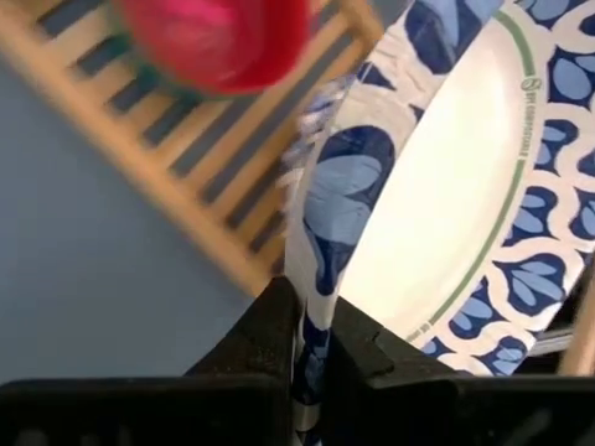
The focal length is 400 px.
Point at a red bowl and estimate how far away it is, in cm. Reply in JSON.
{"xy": [223, 43], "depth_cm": 25.6}
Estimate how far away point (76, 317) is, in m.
0.231
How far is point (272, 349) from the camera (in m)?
0.066
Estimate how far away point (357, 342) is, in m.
0.069
